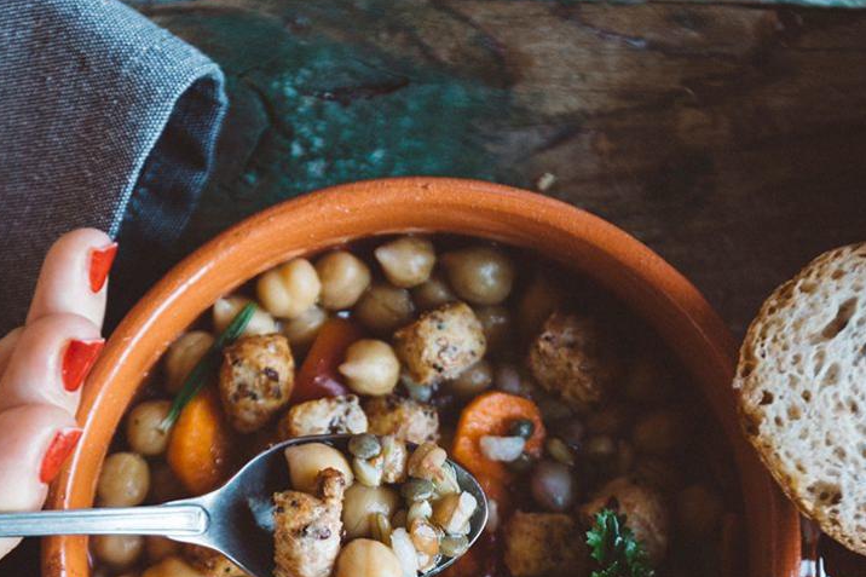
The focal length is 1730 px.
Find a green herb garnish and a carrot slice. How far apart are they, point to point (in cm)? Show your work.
Green herb garnish: at (207, 363), depth ~ 38.5 cm
Carrot slice: at (201, 444), depth ~ 38.3 cm
Gap across the image ~ 1.8 cm
Depth gap = 38.5 - 38.3 = 0.2 cm
Straight-line distance = sqrt(gap across the image**2 + depth gap**2) = sqrt(1.8**2 + 0.2**2) = 1.8 cm
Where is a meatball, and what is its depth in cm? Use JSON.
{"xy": [309, 535], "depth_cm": 35.5}
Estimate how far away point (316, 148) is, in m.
0.41
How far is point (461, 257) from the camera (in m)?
0.39
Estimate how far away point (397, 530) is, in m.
0.37
